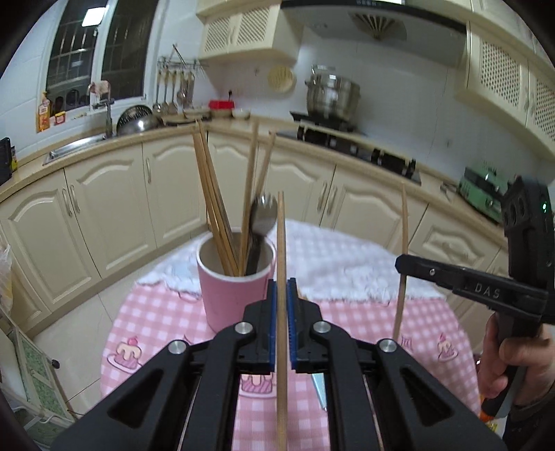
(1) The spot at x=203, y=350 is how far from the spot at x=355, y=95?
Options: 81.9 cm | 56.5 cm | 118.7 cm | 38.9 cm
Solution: 118.7 cm
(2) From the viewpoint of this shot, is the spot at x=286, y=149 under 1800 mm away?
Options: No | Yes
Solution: Yes
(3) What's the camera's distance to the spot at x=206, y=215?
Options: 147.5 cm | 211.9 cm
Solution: 147.5 cm
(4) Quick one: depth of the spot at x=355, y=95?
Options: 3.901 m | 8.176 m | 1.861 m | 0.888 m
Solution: 0.888 m
